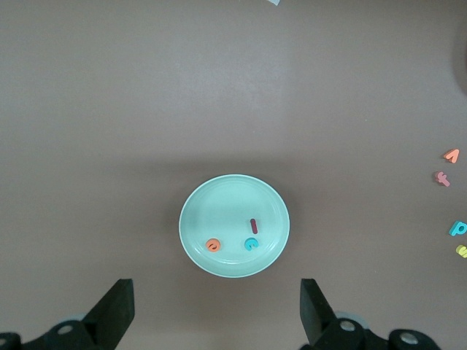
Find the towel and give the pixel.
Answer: towel not found
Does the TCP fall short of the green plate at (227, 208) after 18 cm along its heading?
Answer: yes
